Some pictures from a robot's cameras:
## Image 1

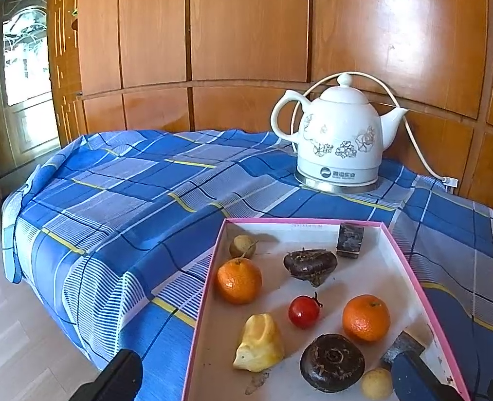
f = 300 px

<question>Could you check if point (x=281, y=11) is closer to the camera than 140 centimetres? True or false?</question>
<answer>true</answer>
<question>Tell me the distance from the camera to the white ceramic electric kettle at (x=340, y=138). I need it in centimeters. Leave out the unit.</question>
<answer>44.3</answer>
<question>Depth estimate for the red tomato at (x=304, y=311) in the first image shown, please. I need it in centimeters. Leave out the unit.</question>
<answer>22.0</answer>
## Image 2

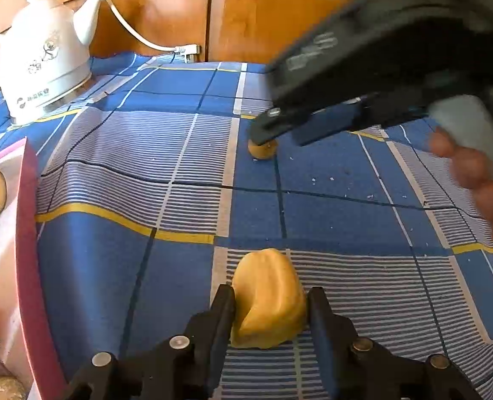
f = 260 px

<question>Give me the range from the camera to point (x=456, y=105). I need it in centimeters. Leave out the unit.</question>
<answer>7.1</answer>
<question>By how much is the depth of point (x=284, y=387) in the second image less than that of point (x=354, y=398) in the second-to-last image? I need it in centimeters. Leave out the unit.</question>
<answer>7.2</answer>
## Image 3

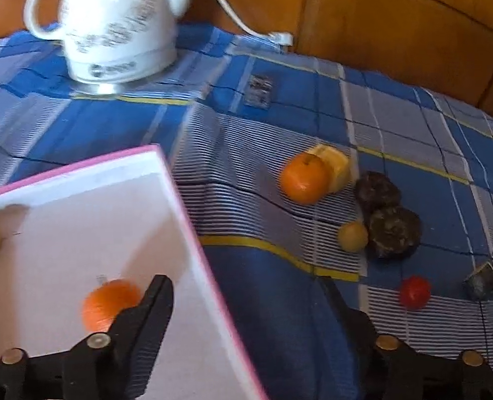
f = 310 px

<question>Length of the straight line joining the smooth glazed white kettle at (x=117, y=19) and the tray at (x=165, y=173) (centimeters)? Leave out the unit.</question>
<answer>19.8</answer>
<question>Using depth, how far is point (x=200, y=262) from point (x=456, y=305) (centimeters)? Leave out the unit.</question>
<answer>21.6</answer>
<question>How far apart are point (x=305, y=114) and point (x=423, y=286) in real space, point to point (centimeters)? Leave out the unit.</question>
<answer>22.4</answer>
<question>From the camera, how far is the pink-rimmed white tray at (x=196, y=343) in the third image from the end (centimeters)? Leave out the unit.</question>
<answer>18.9</answer>
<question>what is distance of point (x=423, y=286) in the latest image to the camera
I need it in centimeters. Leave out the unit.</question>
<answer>19.2</answer>
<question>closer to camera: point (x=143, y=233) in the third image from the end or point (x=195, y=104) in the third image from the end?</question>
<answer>point (x=143, y=233) in the third image from the end</answer>
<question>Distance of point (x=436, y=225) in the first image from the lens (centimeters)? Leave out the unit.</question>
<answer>37.8</answer>
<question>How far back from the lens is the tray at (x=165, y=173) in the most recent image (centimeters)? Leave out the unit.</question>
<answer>21.5</answer>
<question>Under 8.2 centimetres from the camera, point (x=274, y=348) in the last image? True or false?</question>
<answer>false</answer>
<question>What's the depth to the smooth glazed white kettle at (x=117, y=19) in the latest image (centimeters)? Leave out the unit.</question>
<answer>26.5</answer>
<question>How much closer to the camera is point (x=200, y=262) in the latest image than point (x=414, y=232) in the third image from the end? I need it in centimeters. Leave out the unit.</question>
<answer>17.0</answer>
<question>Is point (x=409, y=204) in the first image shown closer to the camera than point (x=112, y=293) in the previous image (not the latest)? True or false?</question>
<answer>false</answer>
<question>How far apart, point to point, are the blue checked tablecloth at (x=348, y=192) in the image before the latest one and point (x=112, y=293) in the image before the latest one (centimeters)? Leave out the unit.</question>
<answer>17.5</answer>
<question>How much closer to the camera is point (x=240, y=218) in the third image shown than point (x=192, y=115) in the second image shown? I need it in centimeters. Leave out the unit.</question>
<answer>4.1</answer>
